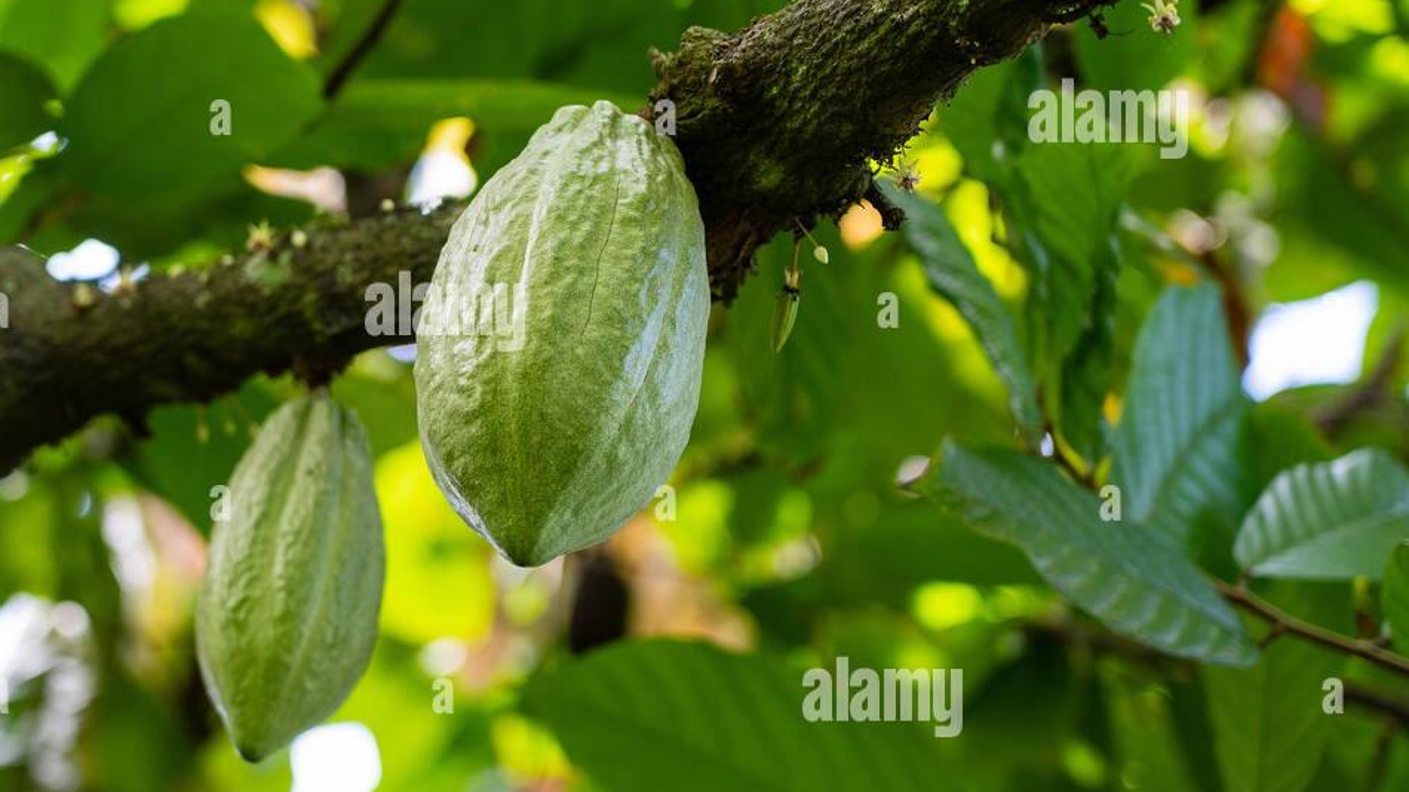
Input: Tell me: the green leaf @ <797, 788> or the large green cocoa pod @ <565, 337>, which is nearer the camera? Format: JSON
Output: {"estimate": "large green cocoa pod"}
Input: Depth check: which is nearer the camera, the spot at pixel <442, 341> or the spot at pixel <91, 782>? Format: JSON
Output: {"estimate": "spot at pixel <442, 341>"}
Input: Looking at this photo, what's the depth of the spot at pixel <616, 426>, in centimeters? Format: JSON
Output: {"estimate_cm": 64.5}
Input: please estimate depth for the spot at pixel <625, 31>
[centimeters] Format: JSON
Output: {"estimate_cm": 105.1}
